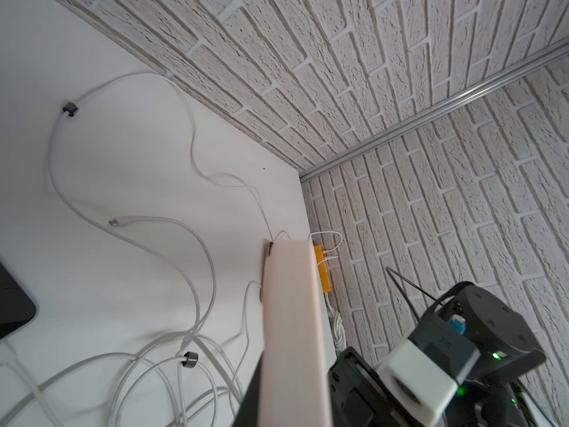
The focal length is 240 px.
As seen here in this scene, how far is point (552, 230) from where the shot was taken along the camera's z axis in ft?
1.832

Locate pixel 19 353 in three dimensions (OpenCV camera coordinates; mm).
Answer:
(-248, 122, 227)

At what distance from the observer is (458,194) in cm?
67.4

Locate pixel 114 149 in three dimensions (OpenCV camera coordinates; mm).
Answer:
(-251, -88, 364)

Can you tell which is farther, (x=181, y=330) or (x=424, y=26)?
(x=424, y=26)

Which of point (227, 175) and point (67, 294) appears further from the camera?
point (227, 175)

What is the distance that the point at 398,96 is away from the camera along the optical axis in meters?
0.660

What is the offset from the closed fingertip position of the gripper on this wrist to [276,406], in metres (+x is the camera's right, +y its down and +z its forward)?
(-0.005, -0.011, -0.040)

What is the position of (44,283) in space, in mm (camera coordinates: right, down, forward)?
(-252, 68, 256)

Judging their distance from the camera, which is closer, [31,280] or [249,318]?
[31,280]

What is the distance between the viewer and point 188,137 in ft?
1.626

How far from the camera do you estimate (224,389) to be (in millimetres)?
383

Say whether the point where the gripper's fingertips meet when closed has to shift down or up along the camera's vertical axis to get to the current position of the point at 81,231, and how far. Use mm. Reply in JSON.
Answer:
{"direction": "up", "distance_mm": 32}

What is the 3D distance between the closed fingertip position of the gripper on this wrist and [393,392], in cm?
9.4

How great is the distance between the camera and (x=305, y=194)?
0.948 metres

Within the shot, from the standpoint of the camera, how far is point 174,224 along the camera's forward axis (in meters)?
0.406

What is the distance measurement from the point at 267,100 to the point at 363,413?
2.024ft

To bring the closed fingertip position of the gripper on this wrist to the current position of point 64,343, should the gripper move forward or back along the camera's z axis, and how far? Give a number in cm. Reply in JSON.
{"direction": "forward", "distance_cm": 16.0}

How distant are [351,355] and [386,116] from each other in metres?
0.692

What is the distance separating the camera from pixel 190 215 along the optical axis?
0.439m

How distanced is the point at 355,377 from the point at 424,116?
33.08 inches

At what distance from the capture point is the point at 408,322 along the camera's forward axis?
0.695 metres

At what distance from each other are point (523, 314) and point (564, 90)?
1.742 ft

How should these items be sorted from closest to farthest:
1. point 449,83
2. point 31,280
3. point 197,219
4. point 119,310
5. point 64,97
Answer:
point 31,280, point 119,310, point 64,97, point 197,219, point 449,83

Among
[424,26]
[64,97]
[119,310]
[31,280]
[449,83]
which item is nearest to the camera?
[31,280]

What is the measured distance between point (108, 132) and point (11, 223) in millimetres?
168

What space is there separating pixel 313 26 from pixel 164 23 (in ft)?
0.851
